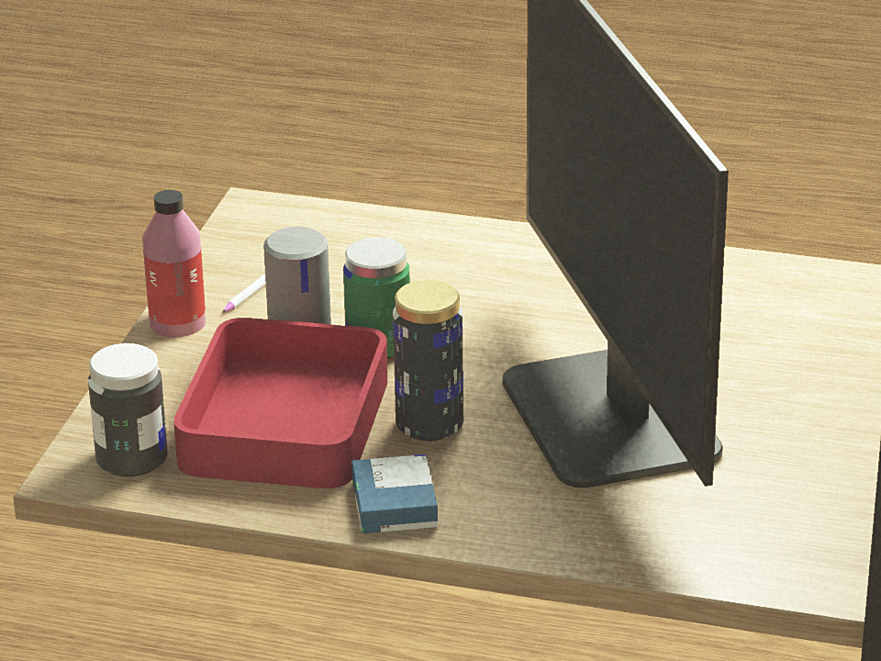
Camera distance of the bottle at pixel 173,269? No need to be exact. Answer in a sentence. -> The camera is 275 centimeters from the bottle at pixel 173,269.
Camera distance of the bin at pixel 282,402? No need to be exact. Answer in a sentence. -> The camera is 268 centimeters from the bin at pixel 282,402.
Camera distance of the jar at pixel 373,284? No need to be exact. Answer in a sentence. -> The camera is 270 centimeters from the jar at pixel 373,284.
Camera distance of the point at 30,206? No need to be exact. Answer in a sentence. -> The camera is 450 centimeters from the point at 30,206.
